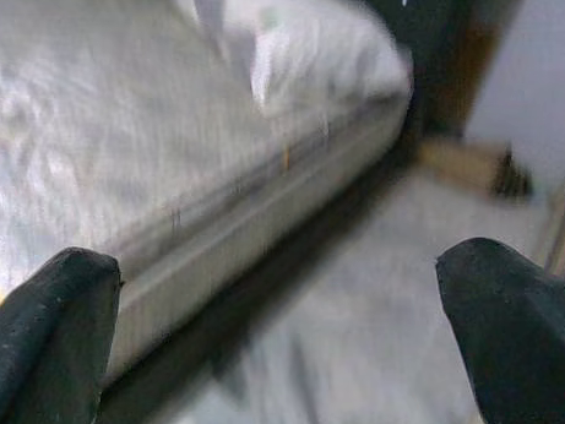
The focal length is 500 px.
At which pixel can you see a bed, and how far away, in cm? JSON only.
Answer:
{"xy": [43, 136], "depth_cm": 72.9}

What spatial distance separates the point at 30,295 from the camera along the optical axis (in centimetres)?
7.2

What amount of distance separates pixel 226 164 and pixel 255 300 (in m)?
0.298

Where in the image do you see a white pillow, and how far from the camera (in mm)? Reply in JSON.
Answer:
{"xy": [288, 34], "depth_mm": 938}

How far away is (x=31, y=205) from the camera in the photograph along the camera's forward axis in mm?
614

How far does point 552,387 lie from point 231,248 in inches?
27.97

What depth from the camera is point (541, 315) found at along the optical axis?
0.073 m

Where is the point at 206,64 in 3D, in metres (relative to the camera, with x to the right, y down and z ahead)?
(-0.158, -0.305, 1.029)

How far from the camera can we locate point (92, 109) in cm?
81.2

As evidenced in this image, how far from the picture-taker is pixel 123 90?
88.1 cm

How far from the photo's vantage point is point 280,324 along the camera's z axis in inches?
37.94

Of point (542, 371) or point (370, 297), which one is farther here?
point (370, 297)

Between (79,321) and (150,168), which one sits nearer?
(79,321)

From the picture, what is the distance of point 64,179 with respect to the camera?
2.178 feet

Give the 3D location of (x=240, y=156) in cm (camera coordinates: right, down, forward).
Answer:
(-6.7, -8.9, 79.9)

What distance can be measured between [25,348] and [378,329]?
986 millimetres

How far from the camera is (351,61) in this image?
978 mm

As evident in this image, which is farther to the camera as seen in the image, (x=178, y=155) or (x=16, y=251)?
(x=178, y=155)

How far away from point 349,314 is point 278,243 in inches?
8.80
